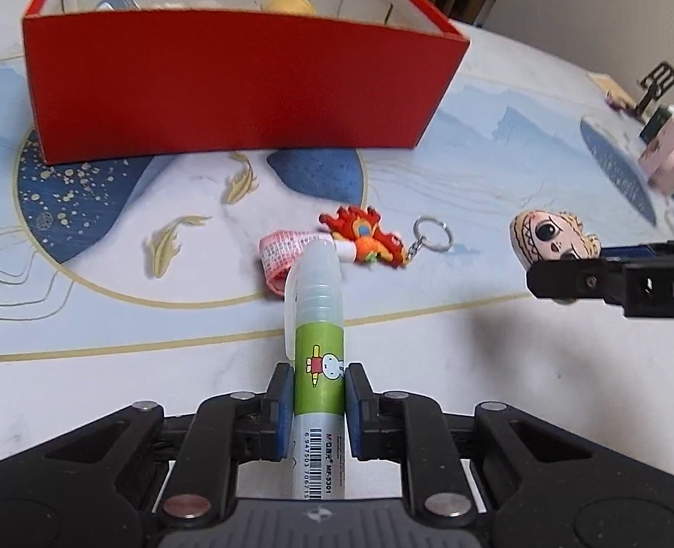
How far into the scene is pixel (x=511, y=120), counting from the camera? 44.6 centimetres.
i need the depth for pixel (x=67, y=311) 19.5 centimetres.
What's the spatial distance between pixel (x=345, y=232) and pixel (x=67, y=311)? 16.1 centimetres.
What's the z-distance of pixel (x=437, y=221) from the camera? 31.1 centimetres.
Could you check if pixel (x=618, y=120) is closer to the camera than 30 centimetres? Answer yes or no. No.
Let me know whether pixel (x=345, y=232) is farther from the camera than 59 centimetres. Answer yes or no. No.
